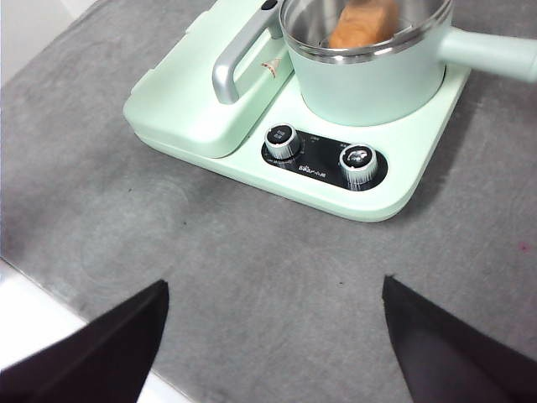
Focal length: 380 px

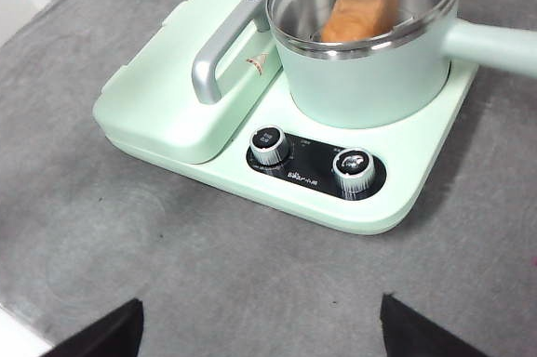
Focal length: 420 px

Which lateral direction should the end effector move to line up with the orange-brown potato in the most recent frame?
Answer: Right.
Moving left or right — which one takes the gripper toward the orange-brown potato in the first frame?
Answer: Right.
